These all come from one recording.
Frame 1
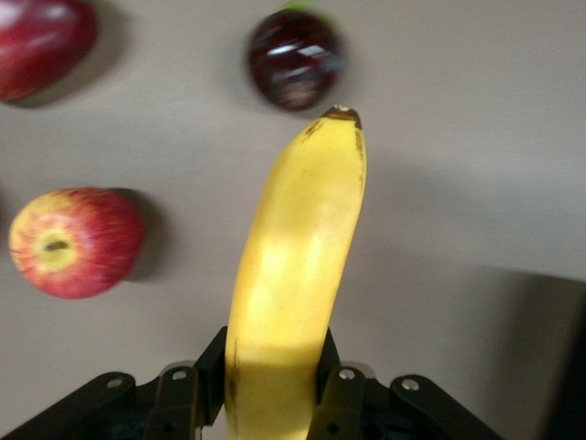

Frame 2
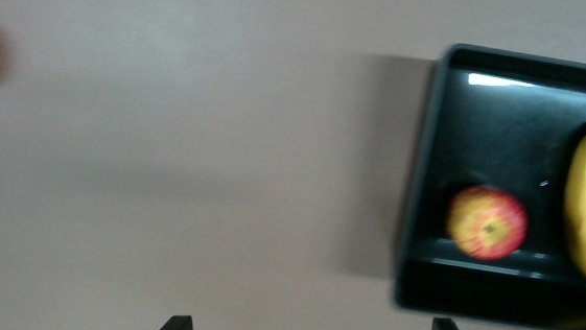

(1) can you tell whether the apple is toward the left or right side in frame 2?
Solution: right
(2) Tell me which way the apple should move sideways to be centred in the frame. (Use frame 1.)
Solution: right
